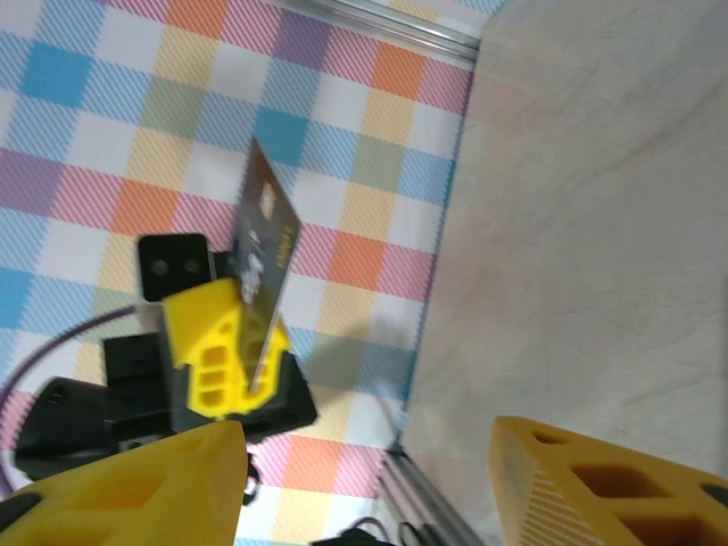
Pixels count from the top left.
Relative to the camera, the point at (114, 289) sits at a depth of 0.690 metres.
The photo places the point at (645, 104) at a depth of 0.350 metres.
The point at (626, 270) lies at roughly 0.331 metres from the camera.
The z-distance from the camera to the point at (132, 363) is 0.224 metres.
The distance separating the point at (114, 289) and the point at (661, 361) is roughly 0.703 metres.
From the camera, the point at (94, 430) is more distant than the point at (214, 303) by 0.077 metres.
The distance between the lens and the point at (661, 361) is 0.285 metres.
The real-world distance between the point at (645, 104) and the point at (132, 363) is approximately 0.406 metres.
